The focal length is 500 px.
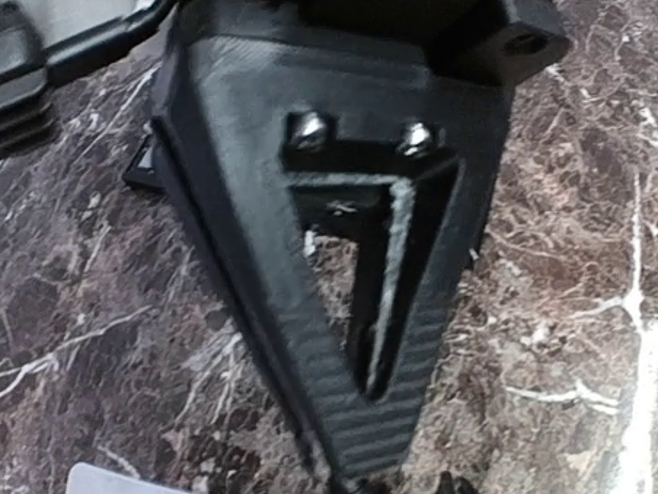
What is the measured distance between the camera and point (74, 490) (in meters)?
0.25

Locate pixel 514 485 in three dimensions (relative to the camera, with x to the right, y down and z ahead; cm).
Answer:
(10.2, 13.2, 24.2)

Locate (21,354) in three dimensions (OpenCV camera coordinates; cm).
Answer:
(-24.8, 8.8, 34.5)

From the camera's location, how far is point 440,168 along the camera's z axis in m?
0.10

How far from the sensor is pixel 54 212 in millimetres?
405

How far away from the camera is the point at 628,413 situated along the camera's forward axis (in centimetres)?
24.4

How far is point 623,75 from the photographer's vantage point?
35.2 cm

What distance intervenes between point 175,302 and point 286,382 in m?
0.27

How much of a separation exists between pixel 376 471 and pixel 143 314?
0.944 ft

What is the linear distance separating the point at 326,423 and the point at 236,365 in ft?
0.77

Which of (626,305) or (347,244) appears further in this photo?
(347,244)

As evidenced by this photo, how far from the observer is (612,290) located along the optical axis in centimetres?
27.9

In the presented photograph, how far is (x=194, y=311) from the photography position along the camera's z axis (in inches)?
13.05

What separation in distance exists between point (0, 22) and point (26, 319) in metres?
0.36

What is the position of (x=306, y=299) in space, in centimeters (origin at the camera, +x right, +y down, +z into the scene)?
(-0.4, 0.9, 8.2)

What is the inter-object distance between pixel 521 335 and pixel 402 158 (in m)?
0.23

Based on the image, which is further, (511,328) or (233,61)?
(511,328)

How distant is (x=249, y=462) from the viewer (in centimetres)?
27.8

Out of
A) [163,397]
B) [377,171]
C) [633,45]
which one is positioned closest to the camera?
[377,171]

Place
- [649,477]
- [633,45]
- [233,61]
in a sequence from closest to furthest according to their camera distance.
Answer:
[233,61] → [649,477] → [633,45]

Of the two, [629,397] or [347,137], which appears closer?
[347,137]

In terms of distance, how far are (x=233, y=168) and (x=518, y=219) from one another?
0.28 m

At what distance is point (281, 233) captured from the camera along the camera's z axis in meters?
0.08
